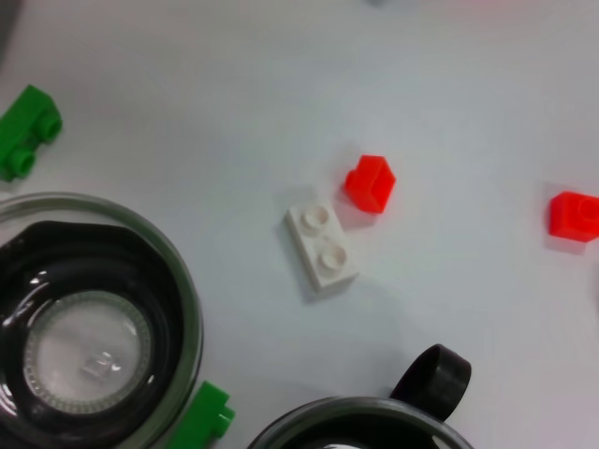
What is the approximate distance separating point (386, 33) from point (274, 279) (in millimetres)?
117

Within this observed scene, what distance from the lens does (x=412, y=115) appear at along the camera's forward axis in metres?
0.23

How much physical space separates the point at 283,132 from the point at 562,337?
12.9cm

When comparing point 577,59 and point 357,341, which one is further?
point 577,59

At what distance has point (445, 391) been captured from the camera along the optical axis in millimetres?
167

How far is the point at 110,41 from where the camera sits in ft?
0.74

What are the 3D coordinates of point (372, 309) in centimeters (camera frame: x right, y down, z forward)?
(2.9, 2.9, 20.6)

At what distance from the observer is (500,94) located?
0.788 ft

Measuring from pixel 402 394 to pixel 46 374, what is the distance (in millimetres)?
115

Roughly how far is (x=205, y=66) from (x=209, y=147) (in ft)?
0.12

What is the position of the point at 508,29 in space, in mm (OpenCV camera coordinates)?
(94, -87, 251)

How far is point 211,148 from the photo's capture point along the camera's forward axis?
218 millimetres

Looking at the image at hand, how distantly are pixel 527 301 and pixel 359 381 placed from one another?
0.07m

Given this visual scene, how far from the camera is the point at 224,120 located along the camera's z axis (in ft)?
0.73

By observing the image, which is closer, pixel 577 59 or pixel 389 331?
pixel 389 331

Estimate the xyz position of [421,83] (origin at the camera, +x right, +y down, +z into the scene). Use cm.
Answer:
(5.3, -6.0, 23.7)

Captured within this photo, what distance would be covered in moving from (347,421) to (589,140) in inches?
6.29

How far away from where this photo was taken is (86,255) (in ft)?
0.60

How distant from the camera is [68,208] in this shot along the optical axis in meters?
0.16

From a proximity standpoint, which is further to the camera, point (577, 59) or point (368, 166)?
point (577, 59)

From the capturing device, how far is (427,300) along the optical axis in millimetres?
210
